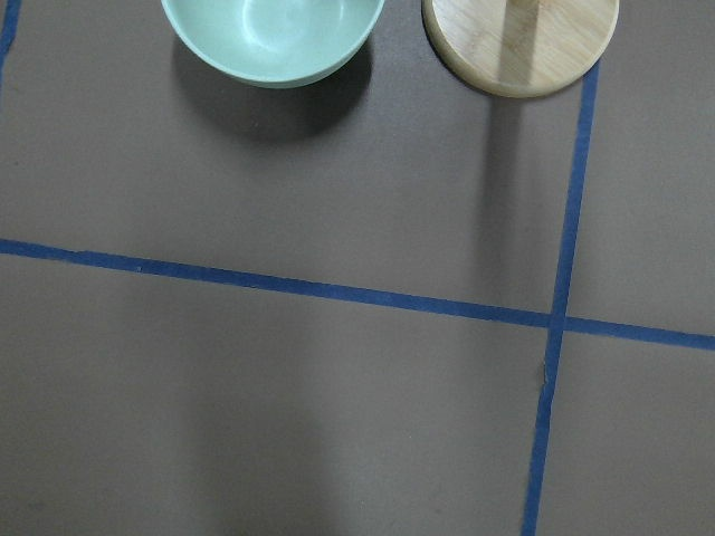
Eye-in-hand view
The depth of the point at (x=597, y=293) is 14.1 in.
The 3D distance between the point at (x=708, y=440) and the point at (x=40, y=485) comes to 18.2 in.
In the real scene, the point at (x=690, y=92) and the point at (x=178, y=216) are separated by 14.5 in, point to point.
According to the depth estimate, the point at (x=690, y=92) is 14.2 in from the camera.
